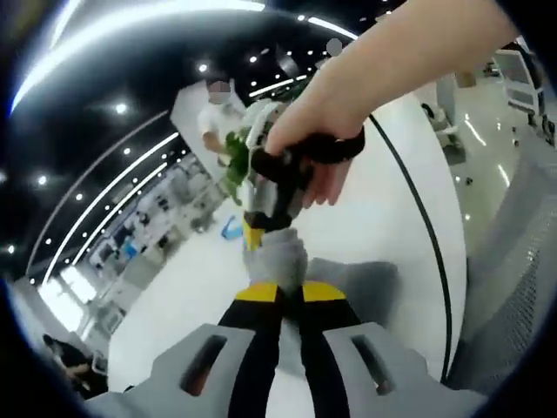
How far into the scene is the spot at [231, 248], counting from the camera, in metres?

0.564 m

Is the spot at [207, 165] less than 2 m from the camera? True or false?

False

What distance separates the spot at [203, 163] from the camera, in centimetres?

383.3 cm

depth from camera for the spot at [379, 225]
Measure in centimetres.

29.6 cm

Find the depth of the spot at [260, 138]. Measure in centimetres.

19.7 cm

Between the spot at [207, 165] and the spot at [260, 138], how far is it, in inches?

160.6 in

